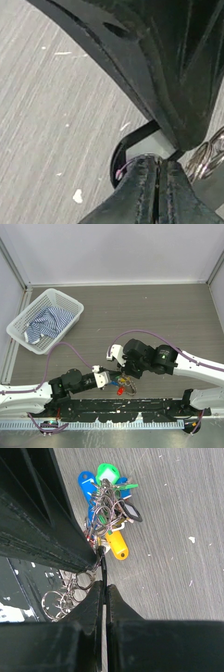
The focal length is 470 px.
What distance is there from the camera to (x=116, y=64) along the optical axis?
13.3 cm

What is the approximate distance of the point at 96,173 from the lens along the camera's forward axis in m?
0.349

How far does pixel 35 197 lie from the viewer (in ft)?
1.168

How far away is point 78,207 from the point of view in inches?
13.29

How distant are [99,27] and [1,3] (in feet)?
1.441

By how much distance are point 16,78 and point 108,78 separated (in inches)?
3.64

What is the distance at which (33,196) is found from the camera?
35.7 cm

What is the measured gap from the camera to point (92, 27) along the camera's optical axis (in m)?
0.116

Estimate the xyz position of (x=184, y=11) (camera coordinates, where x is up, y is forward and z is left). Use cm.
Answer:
(2.8, 12.8, -2.0)

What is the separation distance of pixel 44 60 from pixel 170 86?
326 mm

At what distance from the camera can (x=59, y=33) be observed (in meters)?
0.462

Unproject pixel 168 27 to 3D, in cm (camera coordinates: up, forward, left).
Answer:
(2.2, 12.1, -1.5)

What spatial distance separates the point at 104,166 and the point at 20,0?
25.0cm

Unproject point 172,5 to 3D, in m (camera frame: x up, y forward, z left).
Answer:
(0.027, 0.120, -0.016)

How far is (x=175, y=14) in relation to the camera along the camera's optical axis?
124mm

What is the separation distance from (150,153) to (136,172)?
0.028 meters

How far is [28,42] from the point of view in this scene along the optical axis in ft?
1.542
